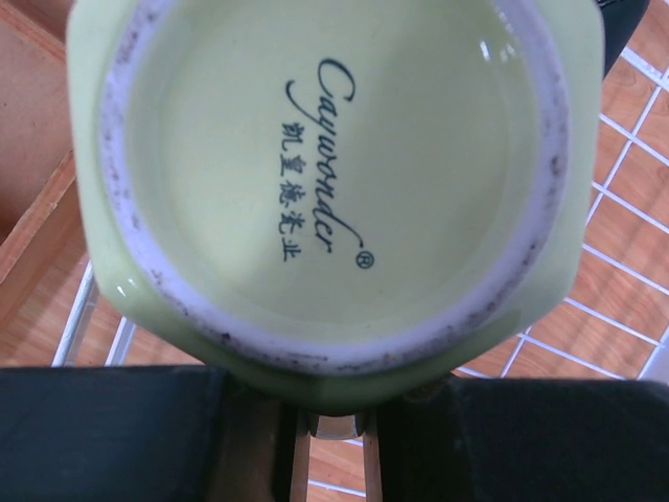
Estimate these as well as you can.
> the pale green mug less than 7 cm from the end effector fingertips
no
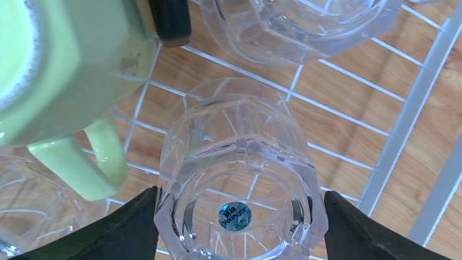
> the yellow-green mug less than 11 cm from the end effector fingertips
yes
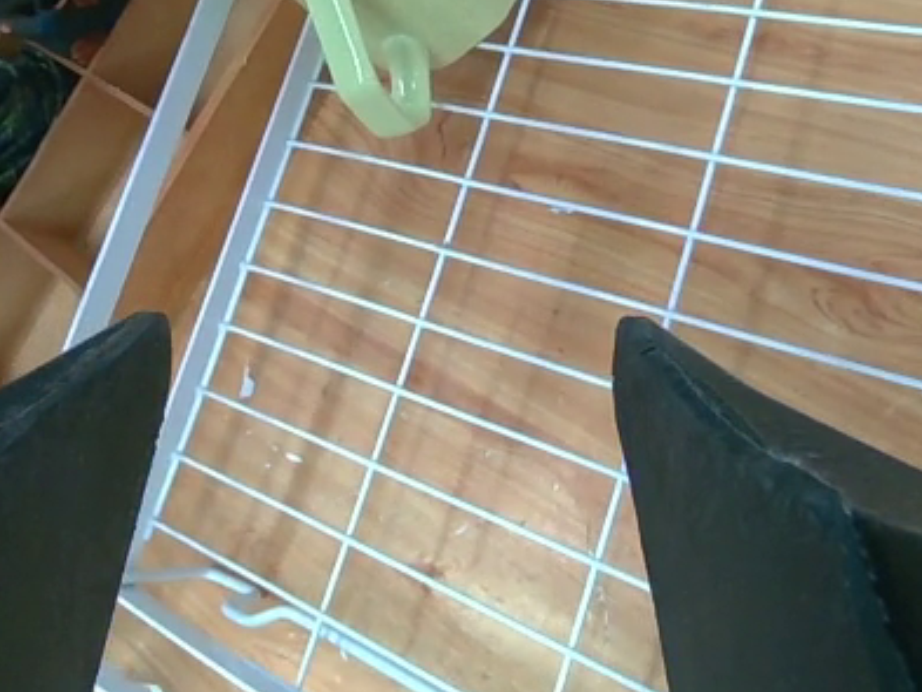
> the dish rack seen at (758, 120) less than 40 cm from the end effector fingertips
yes
